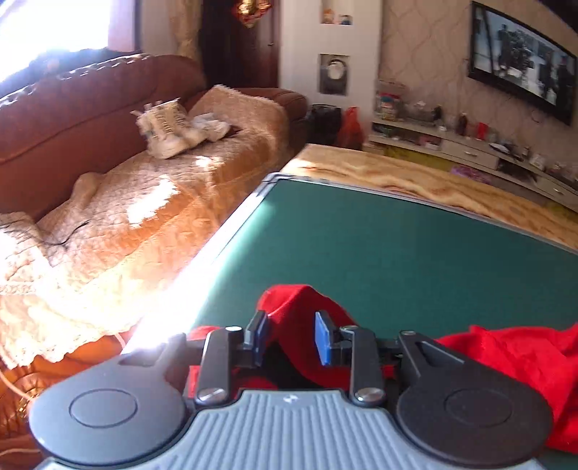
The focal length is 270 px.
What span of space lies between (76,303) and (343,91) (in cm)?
216.0

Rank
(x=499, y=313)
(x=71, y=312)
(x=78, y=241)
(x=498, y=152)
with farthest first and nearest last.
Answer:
(x=498, y=152), (x=78, y=241), (x=71, y=312), (x=499, y=313)

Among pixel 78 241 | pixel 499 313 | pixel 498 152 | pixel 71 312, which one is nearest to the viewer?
pixel 499 313

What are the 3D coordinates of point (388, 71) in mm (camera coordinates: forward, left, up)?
(1672, -751, 1400)

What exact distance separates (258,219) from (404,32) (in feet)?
6.945

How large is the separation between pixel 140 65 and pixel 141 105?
0.842 feet

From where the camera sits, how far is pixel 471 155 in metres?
1.541

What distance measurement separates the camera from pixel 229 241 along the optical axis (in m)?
0.357

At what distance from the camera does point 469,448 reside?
34 mm

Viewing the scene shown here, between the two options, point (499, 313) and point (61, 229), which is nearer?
point (499, 313)

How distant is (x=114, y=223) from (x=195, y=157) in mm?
429

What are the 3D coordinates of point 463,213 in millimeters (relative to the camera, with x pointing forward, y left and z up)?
(440, -329, 71)

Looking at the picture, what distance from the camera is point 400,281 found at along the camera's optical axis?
0.308 m

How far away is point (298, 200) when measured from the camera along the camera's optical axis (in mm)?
450

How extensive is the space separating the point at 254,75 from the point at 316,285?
8.504 ft

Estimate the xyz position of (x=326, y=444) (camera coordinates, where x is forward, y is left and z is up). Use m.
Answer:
(0.044, -0.007, -0.039)

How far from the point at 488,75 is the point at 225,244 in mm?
2230

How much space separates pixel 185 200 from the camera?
0.710 metres

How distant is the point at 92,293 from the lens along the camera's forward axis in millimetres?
448

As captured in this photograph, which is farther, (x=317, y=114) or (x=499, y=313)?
(x=317, y=114)

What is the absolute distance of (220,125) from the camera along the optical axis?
102.9 centimetres

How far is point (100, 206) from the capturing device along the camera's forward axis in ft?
2.062

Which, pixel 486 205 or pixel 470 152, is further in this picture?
pixel 470 152
